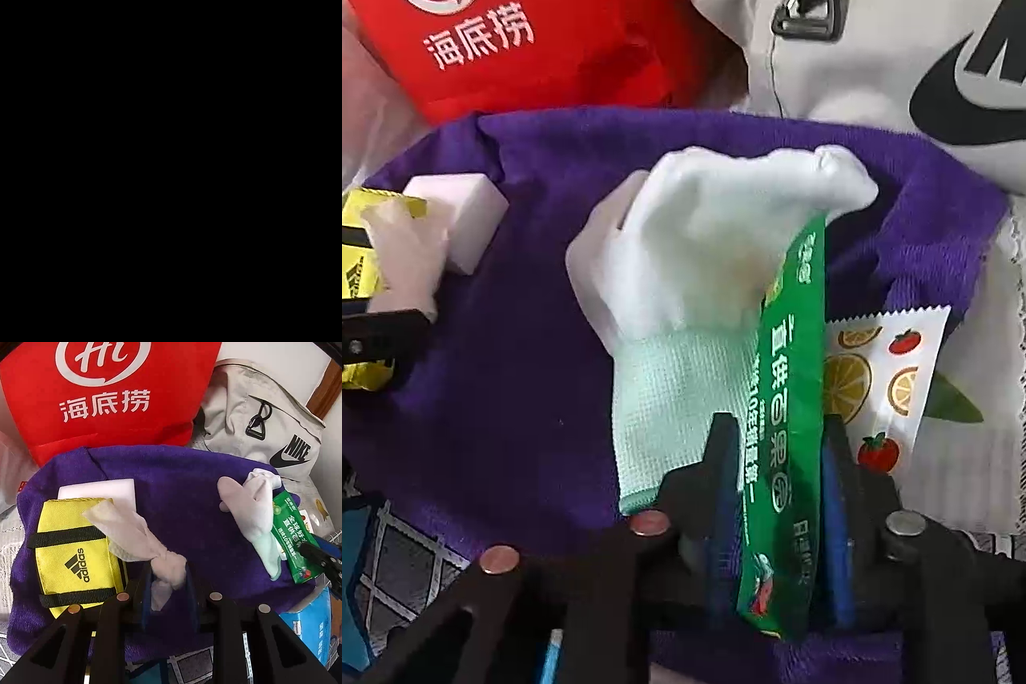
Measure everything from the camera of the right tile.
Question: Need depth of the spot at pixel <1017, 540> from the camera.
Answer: 12.4 centimeters

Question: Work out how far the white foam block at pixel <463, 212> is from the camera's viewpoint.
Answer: 24.2 centimeters

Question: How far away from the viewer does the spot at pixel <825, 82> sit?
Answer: 18.3 centimeters

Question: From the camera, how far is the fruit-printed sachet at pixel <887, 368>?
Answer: 12.6 centimeters

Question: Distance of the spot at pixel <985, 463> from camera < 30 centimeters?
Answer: yes

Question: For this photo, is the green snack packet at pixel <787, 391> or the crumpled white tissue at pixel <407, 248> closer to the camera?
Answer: the green snack packet

